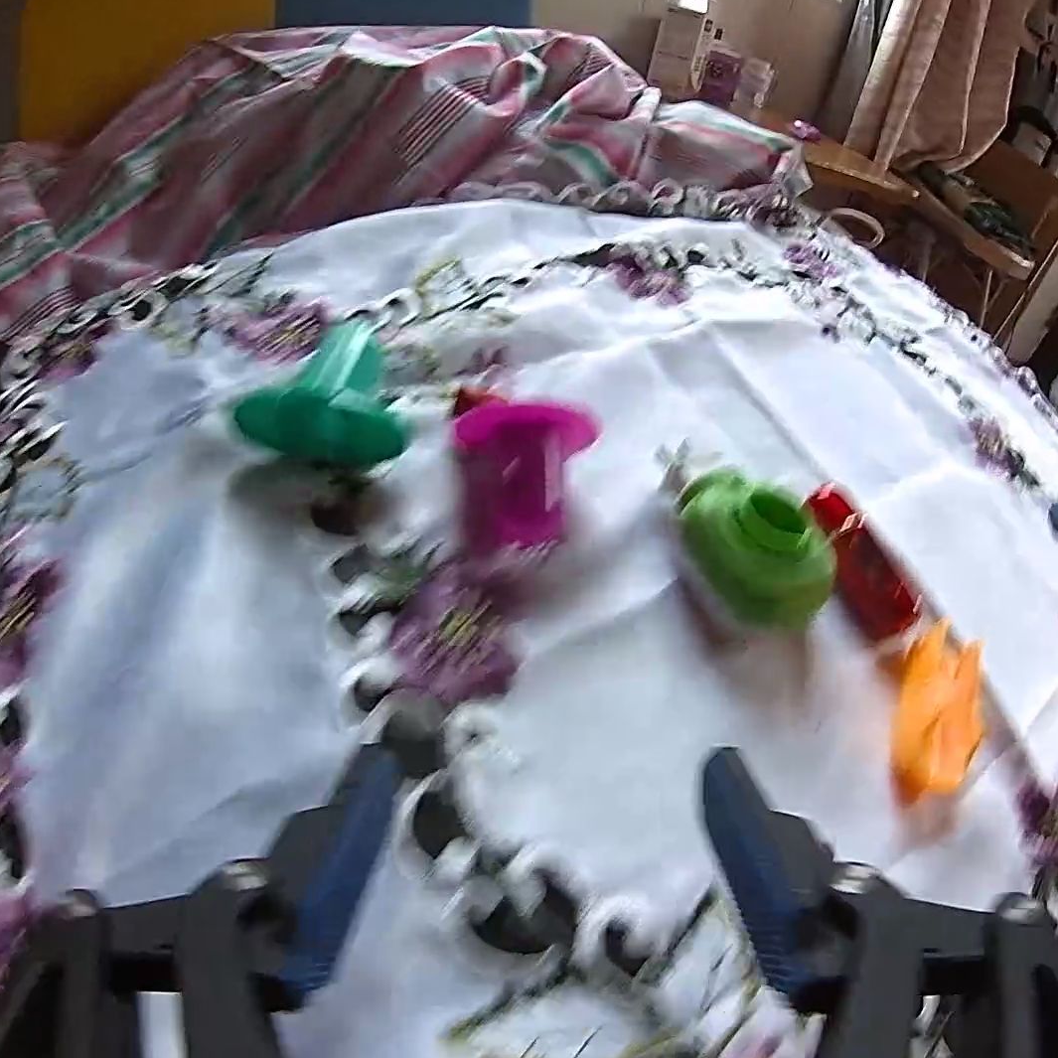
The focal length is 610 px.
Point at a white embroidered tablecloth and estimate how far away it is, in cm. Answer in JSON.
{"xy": [749, 376], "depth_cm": 31.9}
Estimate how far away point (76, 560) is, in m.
0.190
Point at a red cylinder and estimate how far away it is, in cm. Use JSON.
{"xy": [864, 569], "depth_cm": 22.9}
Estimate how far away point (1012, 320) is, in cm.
138.4
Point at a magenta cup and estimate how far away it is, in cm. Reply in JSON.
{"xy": [515, 475], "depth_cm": 21.4}
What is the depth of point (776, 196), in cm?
48.0
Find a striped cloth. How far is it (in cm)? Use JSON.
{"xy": [251, 128], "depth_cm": 39.2}
